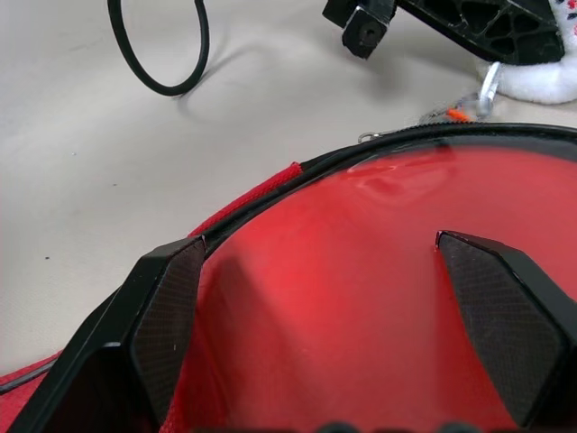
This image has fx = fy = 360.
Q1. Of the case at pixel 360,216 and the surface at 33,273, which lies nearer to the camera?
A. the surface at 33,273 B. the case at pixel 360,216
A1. B

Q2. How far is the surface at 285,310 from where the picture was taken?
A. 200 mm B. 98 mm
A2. B

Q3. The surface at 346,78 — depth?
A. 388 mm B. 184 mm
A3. B

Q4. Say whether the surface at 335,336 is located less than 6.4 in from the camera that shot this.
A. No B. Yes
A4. B

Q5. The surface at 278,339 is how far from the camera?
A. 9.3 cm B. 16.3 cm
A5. A

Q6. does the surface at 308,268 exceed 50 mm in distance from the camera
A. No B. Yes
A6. B

